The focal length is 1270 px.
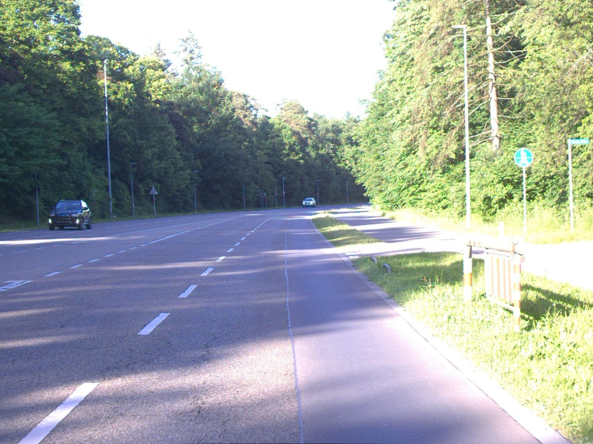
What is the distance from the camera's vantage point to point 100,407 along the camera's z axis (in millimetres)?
9572

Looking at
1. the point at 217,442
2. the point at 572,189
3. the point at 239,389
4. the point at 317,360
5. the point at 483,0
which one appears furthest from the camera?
the point at 483,0

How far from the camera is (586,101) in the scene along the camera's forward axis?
44415 millimetres

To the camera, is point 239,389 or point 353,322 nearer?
point 239,389

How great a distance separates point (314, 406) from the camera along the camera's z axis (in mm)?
9724

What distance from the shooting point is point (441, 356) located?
1315 centimetres

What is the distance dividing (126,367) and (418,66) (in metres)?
66.8

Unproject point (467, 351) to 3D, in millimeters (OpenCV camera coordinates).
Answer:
(1782, 1345, 13267)

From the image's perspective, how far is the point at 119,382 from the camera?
10.9m

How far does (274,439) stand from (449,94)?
56264 millimetres

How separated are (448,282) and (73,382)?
42.6 feet

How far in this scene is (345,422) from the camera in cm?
907

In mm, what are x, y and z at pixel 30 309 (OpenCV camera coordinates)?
(-3839, 1260, 18291)

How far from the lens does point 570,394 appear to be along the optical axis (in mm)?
10026

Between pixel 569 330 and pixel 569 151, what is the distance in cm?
3134

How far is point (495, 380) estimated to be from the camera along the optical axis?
36.9ft

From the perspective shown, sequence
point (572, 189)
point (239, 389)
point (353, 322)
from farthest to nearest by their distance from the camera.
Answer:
point (572, 189) > point (353, 322) > point (239, 389)

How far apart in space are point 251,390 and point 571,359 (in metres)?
3.54

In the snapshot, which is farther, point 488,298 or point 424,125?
point 424,125

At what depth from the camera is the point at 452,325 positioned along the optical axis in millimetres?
15497

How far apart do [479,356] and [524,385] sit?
1994mm

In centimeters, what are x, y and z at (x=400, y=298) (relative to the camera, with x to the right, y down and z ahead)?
(169, 123, 2067)
